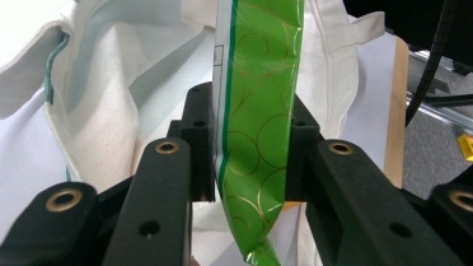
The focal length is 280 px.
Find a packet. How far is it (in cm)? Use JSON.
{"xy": [262, 88], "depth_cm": 8.0}
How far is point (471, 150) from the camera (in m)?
1.153
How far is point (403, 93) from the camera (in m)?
0.357
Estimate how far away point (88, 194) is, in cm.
6.1
